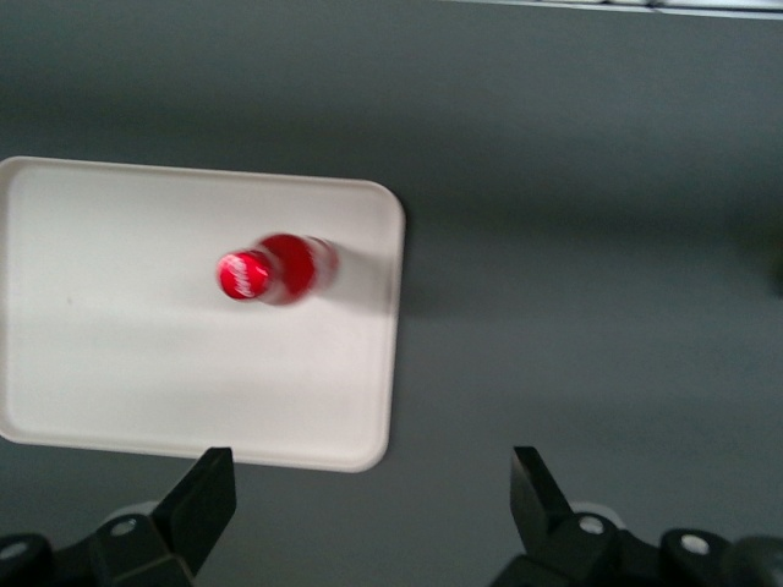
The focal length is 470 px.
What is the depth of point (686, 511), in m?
0.452
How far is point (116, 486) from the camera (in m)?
0.455
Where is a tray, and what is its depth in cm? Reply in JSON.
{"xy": [122, 356], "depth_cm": 44.4}
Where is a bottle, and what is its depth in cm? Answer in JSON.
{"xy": [275, 269], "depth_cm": 27.2}
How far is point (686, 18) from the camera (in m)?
0.417
